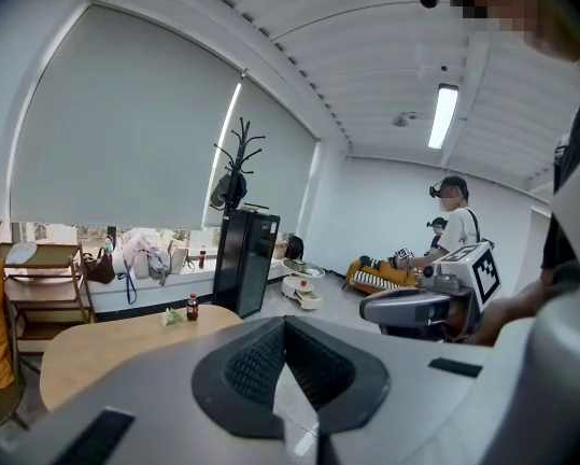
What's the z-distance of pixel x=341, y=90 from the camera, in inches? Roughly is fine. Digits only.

70

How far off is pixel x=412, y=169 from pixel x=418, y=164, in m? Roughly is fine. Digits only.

0.16

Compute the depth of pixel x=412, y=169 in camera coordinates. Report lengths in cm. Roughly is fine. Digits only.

267

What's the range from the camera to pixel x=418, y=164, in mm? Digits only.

2610

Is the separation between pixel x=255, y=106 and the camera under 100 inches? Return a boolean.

true

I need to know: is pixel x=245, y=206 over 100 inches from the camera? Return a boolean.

false

